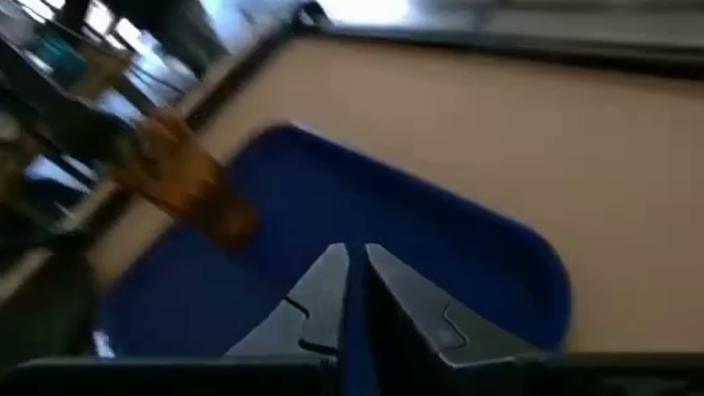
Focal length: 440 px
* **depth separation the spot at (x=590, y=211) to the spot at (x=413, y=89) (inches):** 7.4
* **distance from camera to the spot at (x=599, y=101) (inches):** 13.9
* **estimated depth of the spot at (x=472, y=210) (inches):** 12.8
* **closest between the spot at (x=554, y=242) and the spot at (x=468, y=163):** spot at (x=554, y=242)
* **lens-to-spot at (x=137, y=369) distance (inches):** 1.3
